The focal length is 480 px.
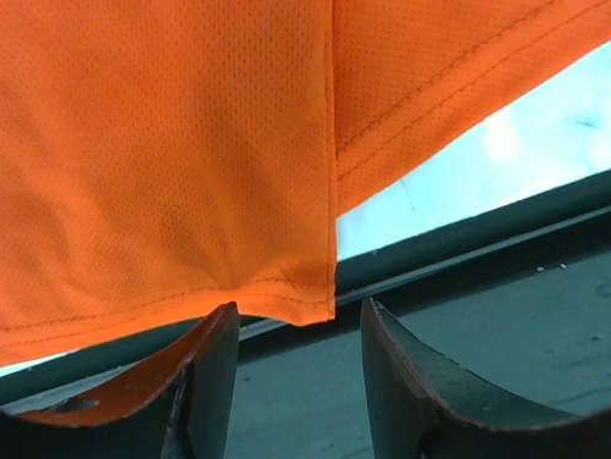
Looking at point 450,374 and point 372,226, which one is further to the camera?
point 372,226

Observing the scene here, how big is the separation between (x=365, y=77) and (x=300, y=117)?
0.02 metres

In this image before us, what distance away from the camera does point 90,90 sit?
4.98 inches

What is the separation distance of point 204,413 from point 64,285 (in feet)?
0.28

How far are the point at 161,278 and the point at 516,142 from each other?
0.380 ft

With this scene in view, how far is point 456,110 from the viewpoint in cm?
12.9

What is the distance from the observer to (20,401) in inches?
7.94

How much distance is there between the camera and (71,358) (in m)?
0.18

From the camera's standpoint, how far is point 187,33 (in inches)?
4.64

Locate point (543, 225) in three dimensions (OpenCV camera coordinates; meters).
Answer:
(0.075, -0.001, 0.152)

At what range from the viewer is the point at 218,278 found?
155 mm

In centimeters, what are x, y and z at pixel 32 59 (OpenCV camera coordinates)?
(-7.0, -4.4, 12.3)

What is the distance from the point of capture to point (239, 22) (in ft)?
0.38

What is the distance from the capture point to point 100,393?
3.13 inches

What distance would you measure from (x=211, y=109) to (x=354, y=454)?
0.16 meters

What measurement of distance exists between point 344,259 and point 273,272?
0.02 m

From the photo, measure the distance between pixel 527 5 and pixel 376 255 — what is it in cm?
8.0

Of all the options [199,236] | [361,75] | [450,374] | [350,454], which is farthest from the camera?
[350,454]

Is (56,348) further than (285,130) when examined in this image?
Yes

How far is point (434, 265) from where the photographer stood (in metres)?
0.16

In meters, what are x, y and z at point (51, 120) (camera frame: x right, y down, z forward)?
(-0.069, -0.030, 0.131)

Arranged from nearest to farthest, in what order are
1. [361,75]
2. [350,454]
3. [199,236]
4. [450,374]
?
[450,374] → [361,75] → [199,236] → [350,454]
